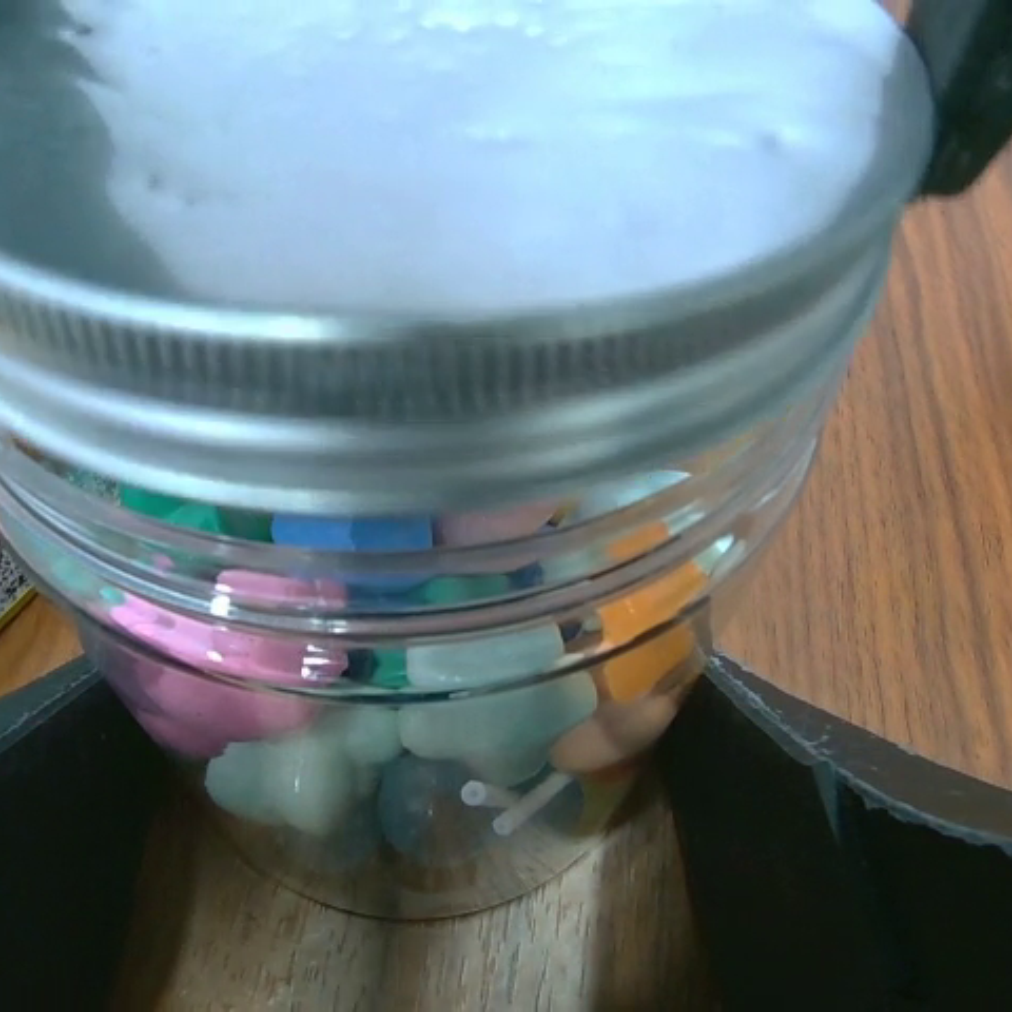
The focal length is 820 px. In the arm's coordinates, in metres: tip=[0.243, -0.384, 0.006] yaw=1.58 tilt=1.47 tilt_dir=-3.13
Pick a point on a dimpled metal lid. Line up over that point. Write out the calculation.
Dimpled metal lid: at (49, 167)
Where the gripper would land: (417, 648)
Gap right in the image ≈ -0.016 m
Gap up in the image ≈ -0.020 m (measured parallel to the ground, though from here the point appears above the landing spot)
Image right, in the arm's axes = (cos(yaw), sin(yaw)) = (cos(1.58), sin(1.58)) = (-0.009, 1.000)
Image up, in the arm's axes = (-sin(yaw), cos(yaw)) = (-1.000, -0.009)
Move = gap right × image right + gap up × image up = -0.016 × (-0.009, 1.000) + (-0.020) × (-1.000, -0.009) = (0.020, -0.016) m
New position = tip + move = (0.243, -0.384) + (0.020, -0.016) = (0.263, -0.400) m
Length of the move = √(0.020² + (-0.016)²) = 0.026 m
Lined up before the move (within 0.02 m)? 0.026 ≥ 0.02, so no
